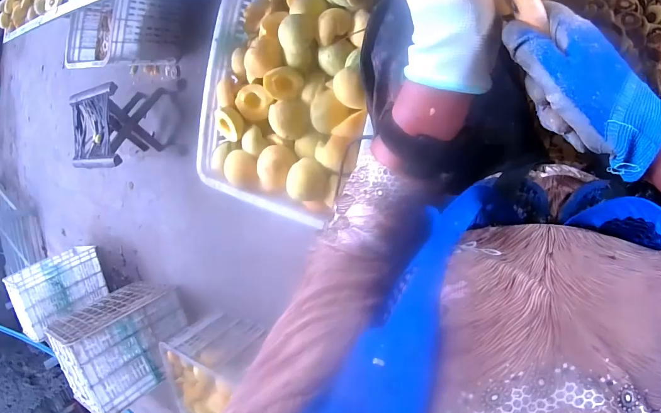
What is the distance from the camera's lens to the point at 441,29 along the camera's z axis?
0.219 m

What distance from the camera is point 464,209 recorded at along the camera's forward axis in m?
0.223

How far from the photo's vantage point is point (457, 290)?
21.6 cm

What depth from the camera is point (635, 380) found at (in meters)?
0.131

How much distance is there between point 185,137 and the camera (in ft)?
3.749

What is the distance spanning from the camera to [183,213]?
1275 millimetres

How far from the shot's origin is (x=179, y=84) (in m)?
1.104

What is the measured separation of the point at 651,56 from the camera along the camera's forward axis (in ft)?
1.324

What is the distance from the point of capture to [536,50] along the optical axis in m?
0.200
